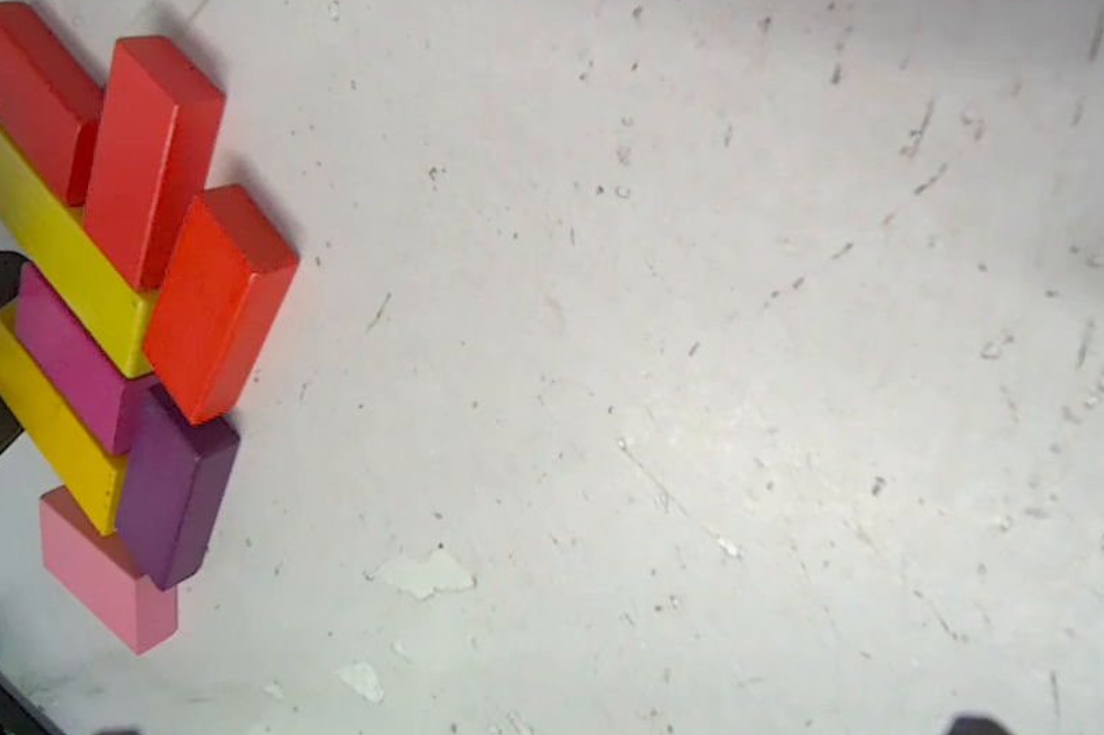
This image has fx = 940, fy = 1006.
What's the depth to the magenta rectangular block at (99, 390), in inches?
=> Depth: 11.4 inches.
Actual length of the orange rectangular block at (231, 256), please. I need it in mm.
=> I make the orange rectangular block at (231, 256) about 61 millimeters.
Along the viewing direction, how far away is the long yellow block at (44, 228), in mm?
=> About 292 millimeters.
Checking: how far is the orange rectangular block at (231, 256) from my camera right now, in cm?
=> The depth is 23.6 centimeters.
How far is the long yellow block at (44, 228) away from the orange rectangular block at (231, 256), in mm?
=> ~94 millimeters
